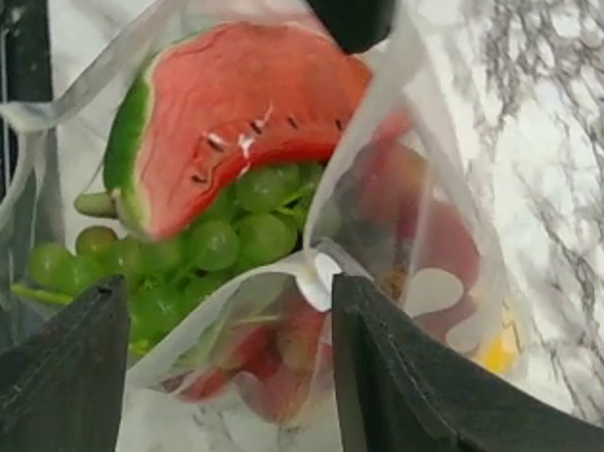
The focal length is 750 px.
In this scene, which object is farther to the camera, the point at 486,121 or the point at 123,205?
the point at 486,121

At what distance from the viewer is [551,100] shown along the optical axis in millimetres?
513

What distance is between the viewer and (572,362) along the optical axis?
44.5cm

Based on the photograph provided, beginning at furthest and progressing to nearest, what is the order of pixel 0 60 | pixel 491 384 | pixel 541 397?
pixel 0 60 > pixel 541 397 > pixel 491 384

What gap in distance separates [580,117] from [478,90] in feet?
0.231

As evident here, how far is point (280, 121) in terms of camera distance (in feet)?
0.908

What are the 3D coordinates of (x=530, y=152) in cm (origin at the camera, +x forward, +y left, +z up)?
(49.6, -14.8, 4.8)

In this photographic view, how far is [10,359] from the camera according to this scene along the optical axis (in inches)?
3.91

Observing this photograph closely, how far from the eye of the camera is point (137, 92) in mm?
243

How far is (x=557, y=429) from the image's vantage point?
0.075 metres

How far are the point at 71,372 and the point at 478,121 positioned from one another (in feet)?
1.423

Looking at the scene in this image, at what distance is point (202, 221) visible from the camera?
0.267m

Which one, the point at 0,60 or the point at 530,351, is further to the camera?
the point at 0,60

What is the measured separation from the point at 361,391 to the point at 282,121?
0.176 m

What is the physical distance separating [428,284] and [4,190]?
0.943 feet

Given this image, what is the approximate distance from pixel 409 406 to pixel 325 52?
213 millimetres

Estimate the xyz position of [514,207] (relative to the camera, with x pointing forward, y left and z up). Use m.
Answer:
(0.479, -0.133, 0.012)

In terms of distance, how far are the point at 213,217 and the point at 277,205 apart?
24 mm

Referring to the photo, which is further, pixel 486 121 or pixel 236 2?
pixel 486 121

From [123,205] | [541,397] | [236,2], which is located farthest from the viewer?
[541,397]

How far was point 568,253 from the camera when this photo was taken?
471 millimetres

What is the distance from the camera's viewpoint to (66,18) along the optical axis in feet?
1.615

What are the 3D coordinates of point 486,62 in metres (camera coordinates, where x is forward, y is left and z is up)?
(0.518, -0.126, 0.113)
